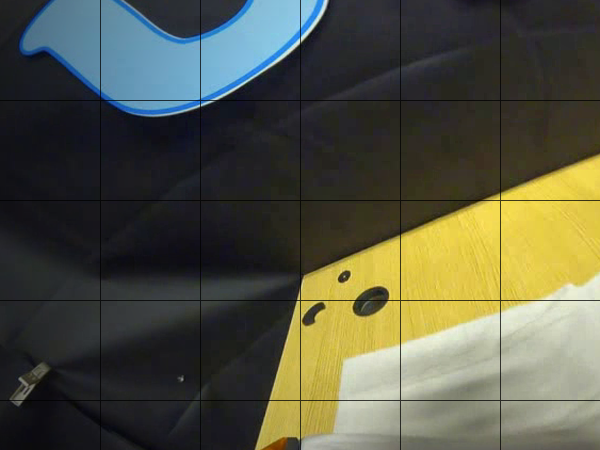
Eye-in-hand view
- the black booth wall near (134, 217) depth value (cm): 47.5
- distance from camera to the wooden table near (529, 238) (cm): 36.3
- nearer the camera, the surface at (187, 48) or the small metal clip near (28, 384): surface at (187, 48)
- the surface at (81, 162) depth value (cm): 40.4
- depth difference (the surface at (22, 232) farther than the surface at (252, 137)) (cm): 8.0
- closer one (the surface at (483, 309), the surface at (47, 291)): surface at (483, 309)
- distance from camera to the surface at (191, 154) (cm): 40.7
